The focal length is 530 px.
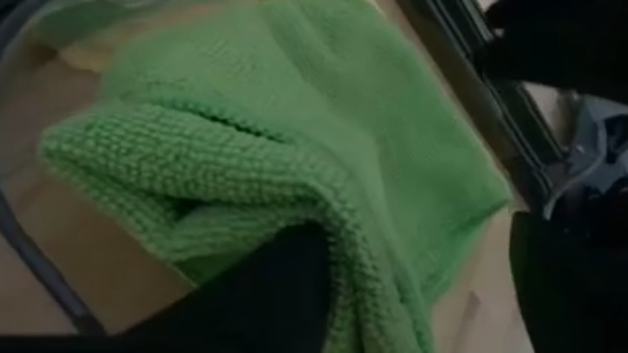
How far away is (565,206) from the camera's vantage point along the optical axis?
39.9 cm

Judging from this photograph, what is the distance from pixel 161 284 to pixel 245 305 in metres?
0.120

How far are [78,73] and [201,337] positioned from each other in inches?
5.48

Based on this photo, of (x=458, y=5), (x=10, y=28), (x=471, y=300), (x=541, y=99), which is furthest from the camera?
(x=541, y=99)

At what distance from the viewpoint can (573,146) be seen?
414mm

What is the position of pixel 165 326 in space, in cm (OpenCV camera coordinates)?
(-1.7, 1.7, 6.4)

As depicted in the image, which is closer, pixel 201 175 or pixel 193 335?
pixel 193 335

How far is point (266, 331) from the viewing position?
65mm

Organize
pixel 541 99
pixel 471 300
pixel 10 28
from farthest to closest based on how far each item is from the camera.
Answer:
pixel 541 99
pixel 471 300
pixel 10 28

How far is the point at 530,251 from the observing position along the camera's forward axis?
0.095 meters

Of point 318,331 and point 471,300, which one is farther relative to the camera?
point 471,300

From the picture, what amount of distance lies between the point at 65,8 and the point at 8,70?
0.024 m

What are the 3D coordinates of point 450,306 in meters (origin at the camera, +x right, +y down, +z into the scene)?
(0.075, 0.071, 0.282)

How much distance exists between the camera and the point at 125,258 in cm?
17.4

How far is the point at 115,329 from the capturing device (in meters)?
0.169

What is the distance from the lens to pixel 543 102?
39.6 cm

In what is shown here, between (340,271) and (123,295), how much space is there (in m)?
0.093

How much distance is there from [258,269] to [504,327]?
27.7 centimetres

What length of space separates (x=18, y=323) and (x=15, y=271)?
14 millimetres

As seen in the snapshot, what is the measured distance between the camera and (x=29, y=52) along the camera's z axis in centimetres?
16.4

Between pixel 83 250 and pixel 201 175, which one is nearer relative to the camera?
pixel 201 175

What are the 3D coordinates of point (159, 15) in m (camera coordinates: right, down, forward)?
(-0.055, -0.058, 0.193)

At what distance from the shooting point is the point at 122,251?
0.174 metres
